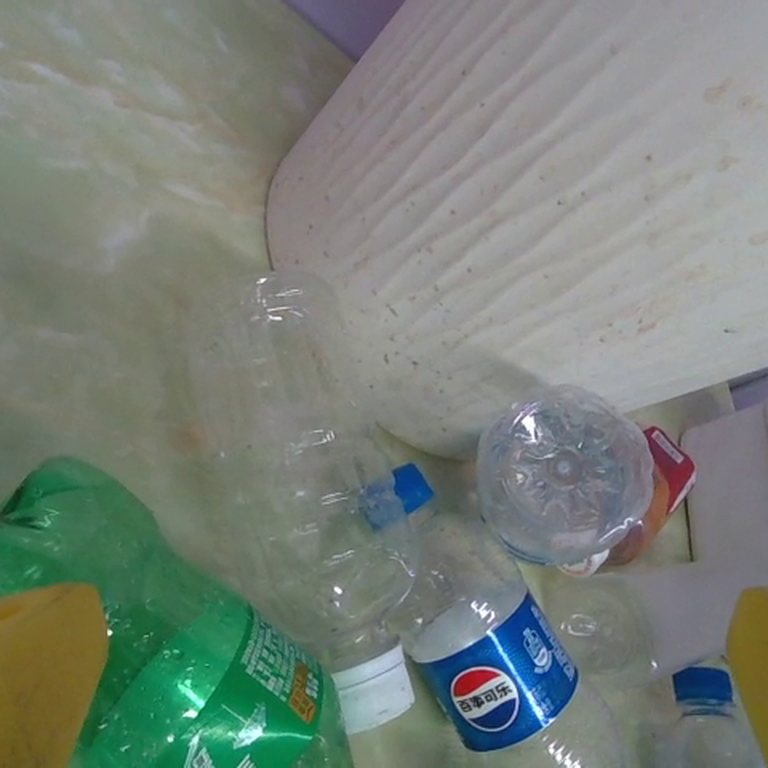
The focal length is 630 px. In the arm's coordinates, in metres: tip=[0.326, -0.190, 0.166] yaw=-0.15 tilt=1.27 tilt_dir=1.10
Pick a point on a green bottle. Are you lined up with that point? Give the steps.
Green bottle: at (170, 642)
Spot straight below the gripper: (149, 665)
Offset right in the picture ≈ 0.003 m
Offset up in the picture ≈ 0.006 m
Picture right, in the arm's axes = (cos(yaw), sin(yaw)) = (cos(-0.15), sin(-0.15)) = (0.989, -0.149)
Picture up, in the arm's axes = (-sin(yaw), cos(yaw)) = (0.149, 0.989)
Move = offset right * picture right + offset up * picture up = 0.003 * (0.989, -0.149) + 0.006 * (0.149, 0.989) = (0.004, 0.005) m
Goal = tip + move = (0.326, -0.190) + (0.004, 0.005) = (0.330, -0.185) m
Distance to move = sqrt(0.004^2 + 0.005^2) = 0.006 m
Lined up (within 0.02 m)? 0.006 < 0.02, so yes
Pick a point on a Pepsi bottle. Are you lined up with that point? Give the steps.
Pepsi bottle: at (496, 690)
Spot straight below the gripper: (149, 665)
Offset right in the picture ≈ 0.143 m
Offset up in the picture ≈ 0.013 m (measured parallel to the ground, though from here the point appears below the landing spot)
Picture right, in the arm's axes = (cos(yaw), sin(yaw)) = (cos(-0.15), sin(-0.15)) = (0.989, -0.149)
Picture up, in the arm's axes = (-sin(yaw), cos(yaw)) = (0.149, 0.989)
Move = offset right * picture right + offset up * picture up = 0.143 * (0.989, -0.149) + 0.013 * (0.149, 0.989) = (0.143, -0.008) m
Goal = tip + move = (0.326, -0.190) + (0.143, -0.008) = (0.469, -0.198) m
Distance to move = sqrt(0.143^2 + (-0.008)^2) = 0.143 m
Lined up (within 0.02 m)? 0.143 >= 0.02, so no
